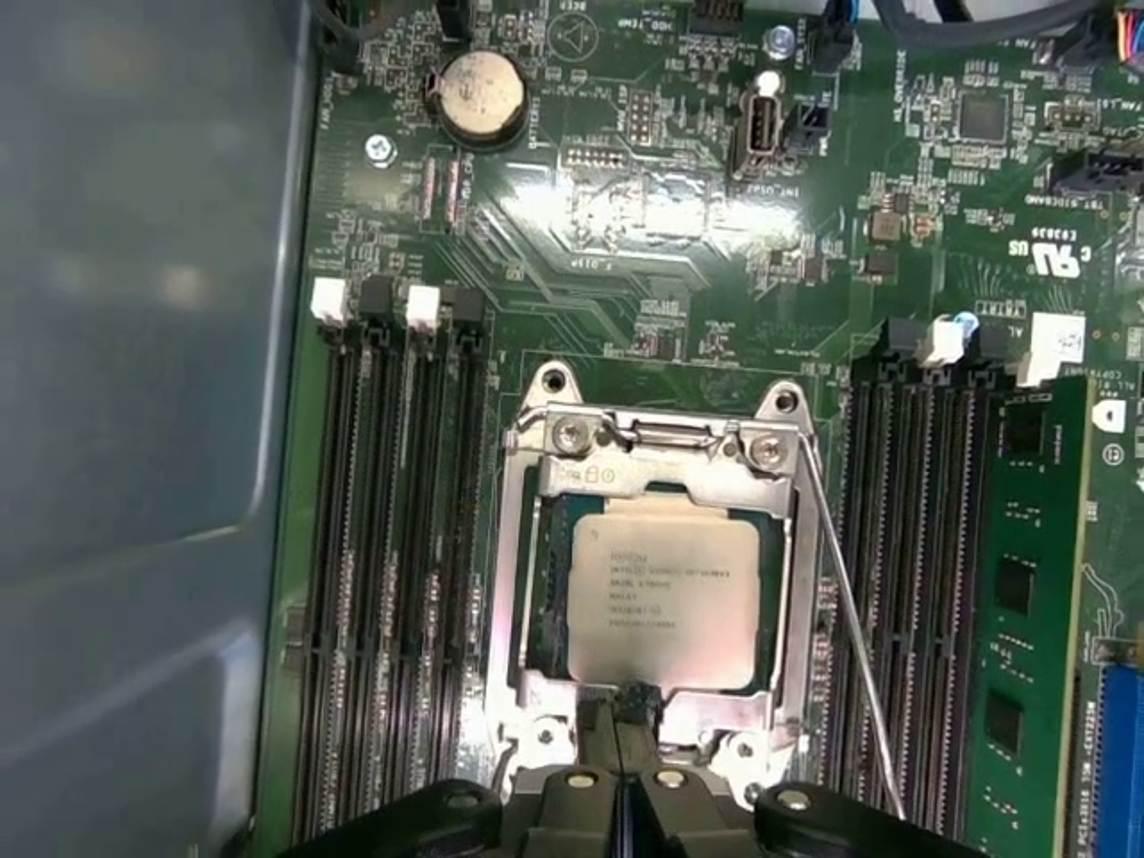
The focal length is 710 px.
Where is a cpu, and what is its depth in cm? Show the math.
Location: (660, 596)
Endpoints: (569, 590), (759, 599)
Size in pixels = √((759 − 569)² + (599 − 590)²) = 190 px
Real size ≈ 4.3 cm
Distance = focal length × real size / size in pixels = 710 × 4.3 / 190 = 16.1 cm
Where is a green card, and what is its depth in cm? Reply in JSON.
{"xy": [1028, 592], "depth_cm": 15.0}
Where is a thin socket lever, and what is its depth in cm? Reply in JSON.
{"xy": [853, 626], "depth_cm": 16.8}
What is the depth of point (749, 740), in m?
0.17
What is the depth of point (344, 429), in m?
0.17
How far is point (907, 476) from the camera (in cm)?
16.8
